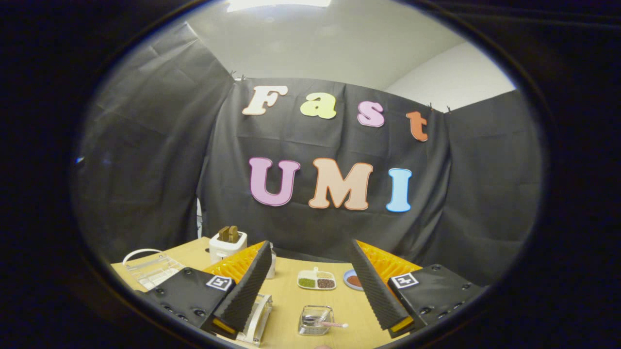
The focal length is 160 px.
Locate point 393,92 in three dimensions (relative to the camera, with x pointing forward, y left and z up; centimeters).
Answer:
(167.0, -110.4, 141.2)

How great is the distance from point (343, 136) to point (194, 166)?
0.931 m

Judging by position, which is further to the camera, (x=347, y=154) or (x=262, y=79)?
(x=262, y=79)

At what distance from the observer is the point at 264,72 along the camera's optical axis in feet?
5.238

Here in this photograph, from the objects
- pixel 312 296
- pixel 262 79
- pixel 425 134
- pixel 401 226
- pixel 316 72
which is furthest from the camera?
pixel 316 72

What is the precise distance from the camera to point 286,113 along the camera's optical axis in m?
0.920

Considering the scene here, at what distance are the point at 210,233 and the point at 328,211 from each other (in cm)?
76.0

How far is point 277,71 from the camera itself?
161.4cm

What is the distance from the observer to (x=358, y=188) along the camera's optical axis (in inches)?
33.10

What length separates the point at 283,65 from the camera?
1.517 meters

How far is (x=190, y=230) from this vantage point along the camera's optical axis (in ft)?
2.384

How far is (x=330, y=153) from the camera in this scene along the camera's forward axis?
871mm

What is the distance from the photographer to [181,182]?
681 millimetres

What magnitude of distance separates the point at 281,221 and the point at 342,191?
382 mm

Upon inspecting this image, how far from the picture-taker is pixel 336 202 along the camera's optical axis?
0.834m

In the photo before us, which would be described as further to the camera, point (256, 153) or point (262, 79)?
point (262, 79)

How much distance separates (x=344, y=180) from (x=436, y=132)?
2.755 ft

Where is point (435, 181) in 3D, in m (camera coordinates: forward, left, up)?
(0.791, -0.770, -0.005)

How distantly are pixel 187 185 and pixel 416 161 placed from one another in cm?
141.3

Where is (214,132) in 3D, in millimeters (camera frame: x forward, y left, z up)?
(859, 656, 367)

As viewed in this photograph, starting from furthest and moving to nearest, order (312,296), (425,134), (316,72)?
(316,72) > (425,134) > (312,296)

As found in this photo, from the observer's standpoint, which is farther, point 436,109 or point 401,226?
point 436,109

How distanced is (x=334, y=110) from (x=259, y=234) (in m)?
0.979
